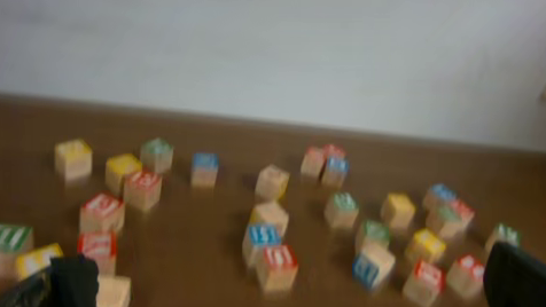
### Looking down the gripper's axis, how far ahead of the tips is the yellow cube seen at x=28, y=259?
15.2 cm

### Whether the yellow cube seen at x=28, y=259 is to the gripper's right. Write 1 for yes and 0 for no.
0

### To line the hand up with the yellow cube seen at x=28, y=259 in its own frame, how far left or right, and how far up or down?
20.1 cm to the left / 14.3 cm down

